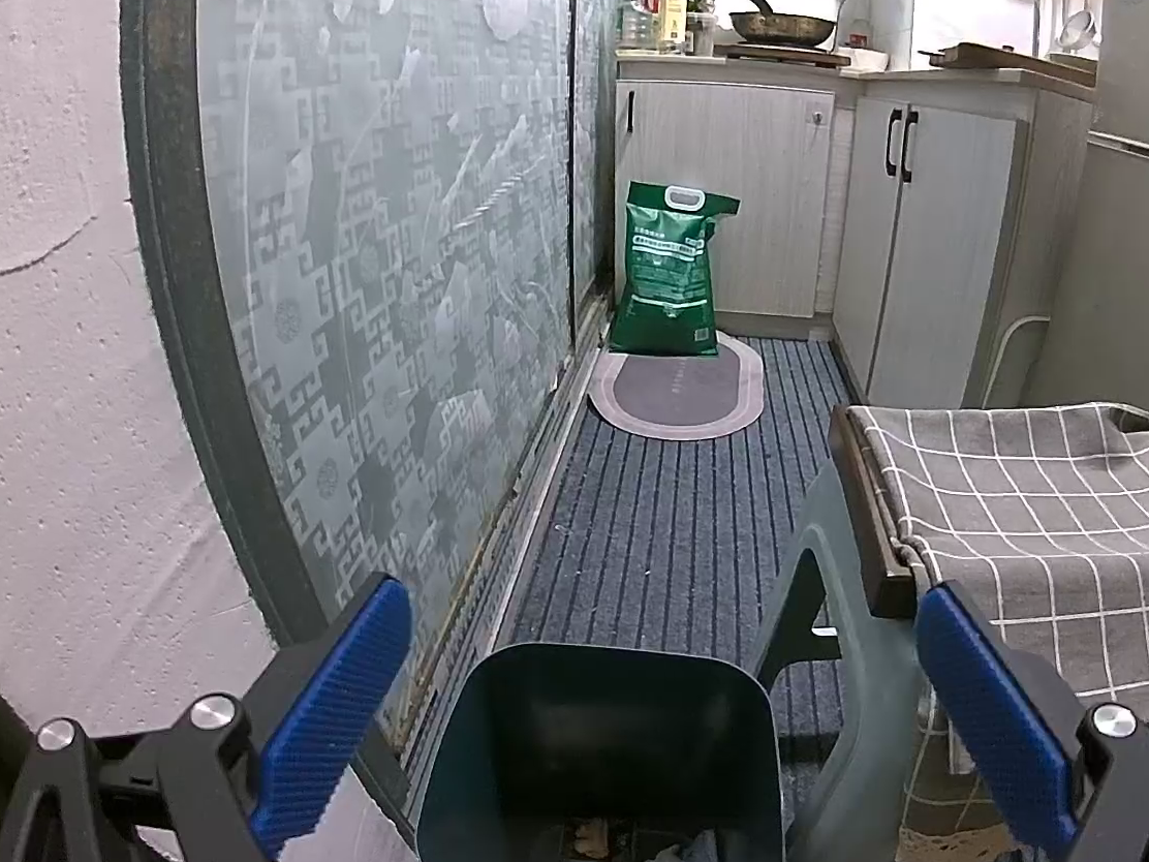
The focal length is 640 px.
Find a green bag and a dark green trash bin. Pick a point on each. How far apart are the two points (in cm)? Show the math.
Green bag: pixel (666, 312), depth: about 153.1 cm
Dark green trash bin: pixel (661, 746), depth: about 48.4 cm
Offset in the image plane: about 50.9 cm
Depth offset = 153.1 - 48.4 = 104.7 cm
Total distance = sqrt(offset in the image plane^2 + depth offset^2) = sqrt(50.9^2 + 104.7^2) = 116.4 cm
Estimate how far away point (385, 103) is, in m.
0.42
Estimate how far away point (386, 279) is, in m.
0.47
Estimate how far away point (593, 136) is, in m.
1.32
